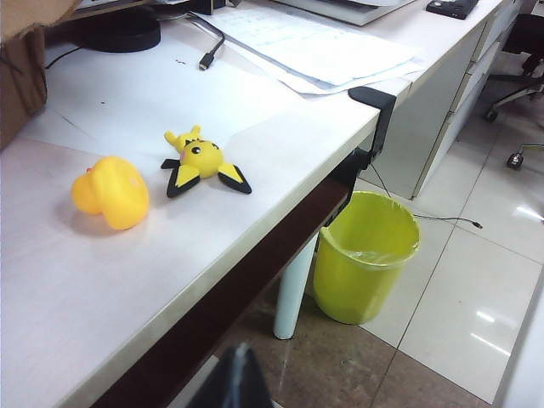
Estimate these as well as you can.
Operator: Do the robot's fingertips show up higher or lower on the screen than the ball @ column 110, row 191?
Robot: Lower
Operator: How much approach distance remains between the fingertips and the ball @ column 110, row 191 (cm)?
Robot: Around 14.7 centimeters
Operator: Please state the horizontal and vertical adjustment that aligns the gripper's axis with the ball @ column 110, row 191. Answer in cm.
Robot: 9.6 centimeters left / 2.9 centimeters down
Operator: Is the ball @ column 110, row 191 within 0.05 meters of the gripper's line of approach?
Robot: No
